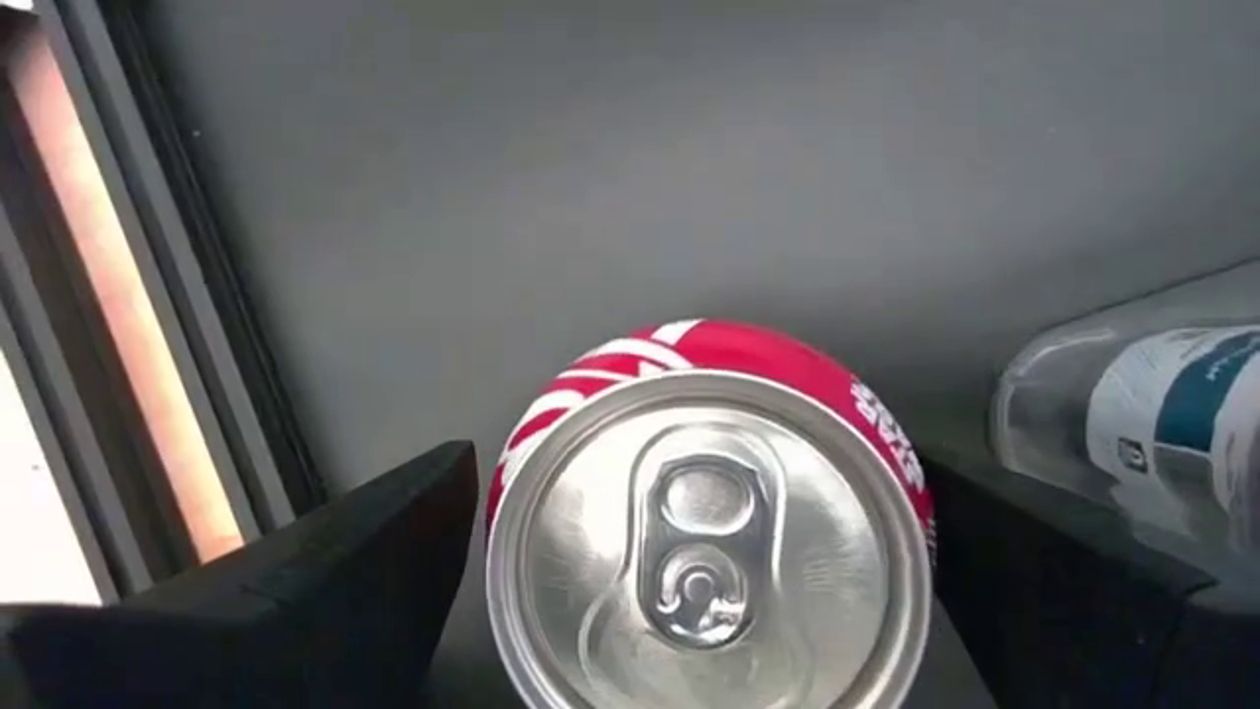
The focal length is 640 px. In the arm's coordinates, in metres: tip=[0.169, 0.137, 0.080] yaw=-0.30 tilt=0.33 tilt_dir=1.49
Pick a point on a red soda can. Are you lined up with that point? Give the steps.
Red soda can: at (711, 532)
Going straight down, the gripper lands at: (694, 473)
Offset right in the image ≈ 0.002 m
Offset up in the image ≈ -0.004 m
Image right, in the arm's axes = (cos(yaw), sin(yaw)) = (cos(-0.30), sin(-0.30)) = (0.955, -0.296)
Image up, in the arm's axes = (-sin(yaw), cos(yaw)) = (0.296, 0.955)
Move = offset right × image right + offset up × image up = 0.002 × (0.955, -0.296) + (-0.004) × (0.296, 0.955) = (0.001, -0.004) m
Target = tip + move = (0.169, 0.137) + (0.001, -0.004) = (0.170, 0.133) m
Length of the move = √(0.001² + (-0.004)²) = 0.004 m
Lined up (within 0.02 m)? 0.004 < 0.02, so yes
